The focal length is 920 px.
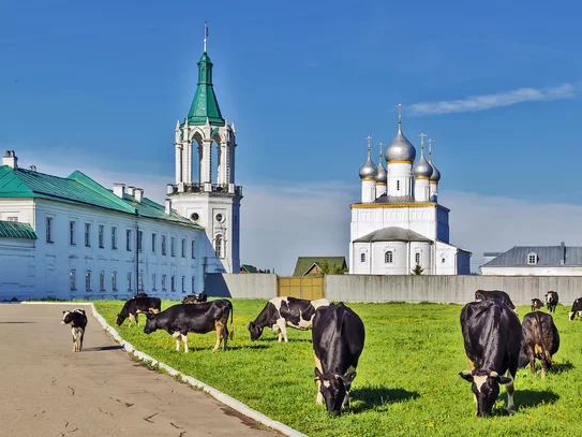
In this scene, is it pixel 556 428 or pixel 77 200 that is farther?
pixel 77 200

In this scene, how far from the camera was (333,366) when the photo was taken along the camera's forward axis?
12571 millimetres

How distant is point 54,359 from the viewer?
19.5m

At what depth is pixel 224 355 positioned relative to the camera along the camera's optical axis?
66.0 feet

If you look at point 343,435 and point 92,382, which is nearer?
point 343,435

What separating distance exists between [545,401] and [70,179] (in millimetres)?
61479

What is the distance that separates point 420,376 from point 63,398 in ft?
20.6

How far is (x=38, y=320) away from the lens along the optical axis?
1319 inches

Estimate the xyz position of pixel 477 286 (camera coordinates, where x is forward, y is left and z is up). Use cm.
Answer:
(6056, -1228, -445)

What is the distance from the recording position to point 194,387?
15.1 meters

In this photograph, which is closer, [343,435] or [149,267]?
[343,435]

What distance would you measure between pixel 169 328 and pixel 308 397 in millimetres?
8429

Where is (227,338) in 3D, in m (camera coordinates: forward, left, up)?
(23.70, 1.62, -3.08)

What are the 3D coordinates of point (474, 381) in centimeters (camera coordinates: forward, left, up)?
(1198, -239, -212)

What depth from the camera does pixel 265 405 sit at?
1319 centimetres

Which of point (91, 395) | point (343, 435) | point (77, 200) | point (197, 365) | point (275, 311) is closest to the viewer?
point (343, 435)

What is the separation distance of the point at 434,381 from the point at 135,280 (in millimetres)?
58293

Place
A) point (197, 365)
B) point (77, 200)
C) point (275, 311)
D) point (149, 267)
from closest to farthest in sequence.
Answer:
point (197, 365)
point (275, 311)
point (77, 200)
point (149, 267)

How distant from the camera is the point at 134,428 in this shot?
11.3 meters

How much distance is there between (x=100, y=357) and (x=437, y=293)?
4373cm

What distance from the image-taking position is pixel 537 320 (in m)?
16.3

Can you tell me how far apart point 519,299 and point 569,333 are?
3191 cm

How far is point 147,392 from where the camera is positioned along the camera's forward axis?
14.5 m
